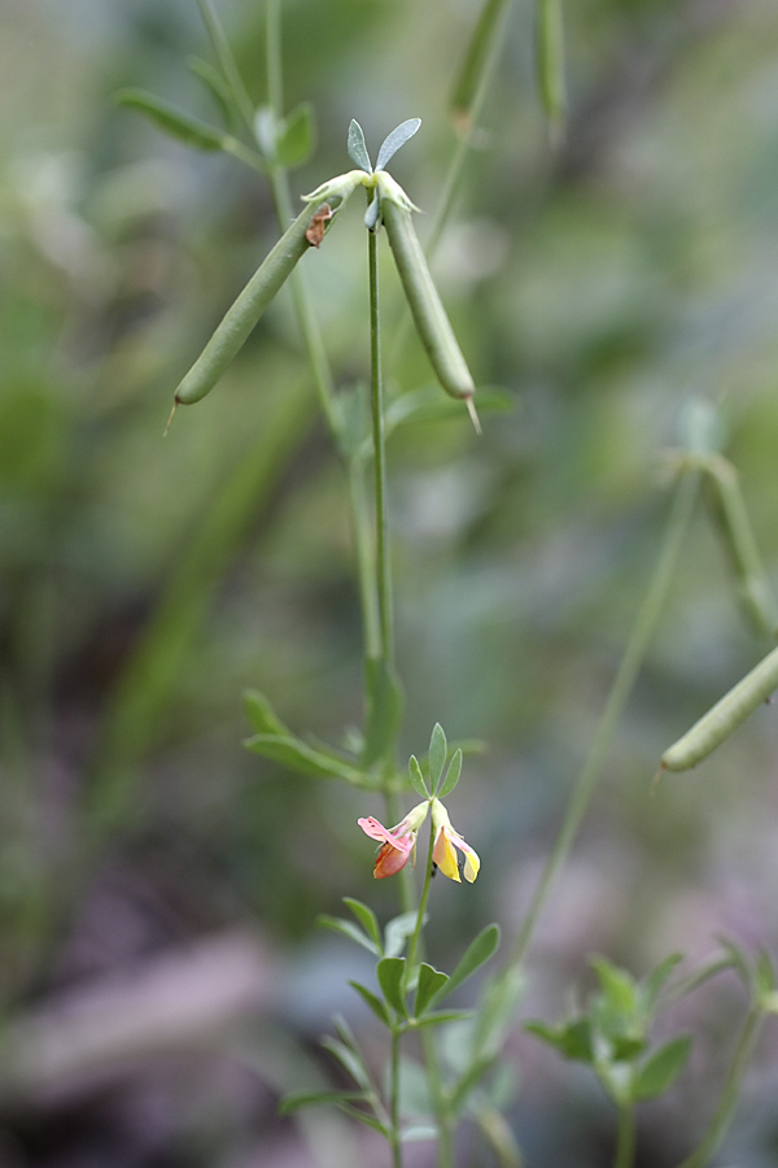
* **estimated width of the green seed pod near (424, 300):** 0.3 cm
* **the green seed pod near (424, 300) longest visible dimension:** 2.2 cm
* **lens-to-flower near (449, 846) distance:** 14.4 cm
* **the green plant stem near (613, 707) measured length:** 6.4 cm
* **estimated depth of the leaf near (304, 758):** 17.0 cm
